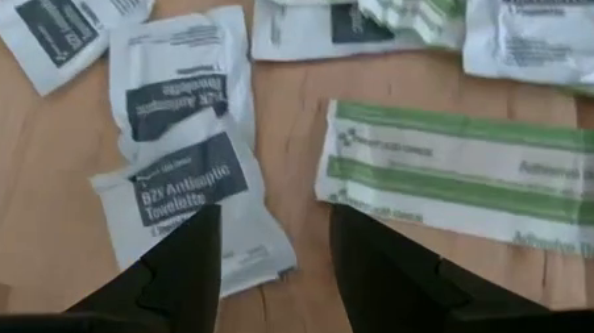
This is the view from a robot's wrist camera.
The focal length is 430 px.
If a waterline drawn on the image rose steadily from its bottom edge, which of the green-and-white strip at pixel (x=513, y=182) or the white packet at pixel (x=53, y=20) would it reach last?
A) the green-and-white strip
B) the white packet
B) the white packet
To crop away whatever lies beyond the green-and-white strip, on the side opposite the white packet at pixel (x=53, y=20), which edge of the image would you trim, right or left?
A) left
B) right
B) right
A crop window starts centred on the image; to move it farther from the green-and-white strip, should it slide right or left?
A) left
B) right
A) left
Turned upside down, would this picture show the white packet at pixel (x=53, y=20) on the gripper's left?
A) no
B) yes
A) no
